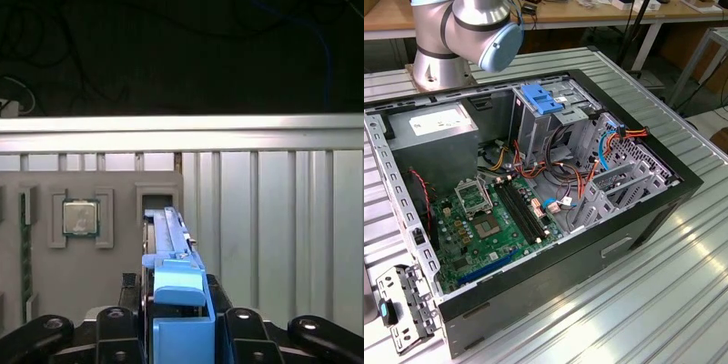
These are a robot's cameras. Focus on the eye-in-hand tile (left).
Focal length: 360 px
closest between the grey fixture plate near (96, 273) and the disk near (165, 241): the disk
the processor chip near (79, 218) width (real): 1.4 inches
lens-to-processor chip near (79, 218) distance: 13.9 inches
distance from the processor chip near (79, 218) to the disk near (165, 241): 7.3 inches
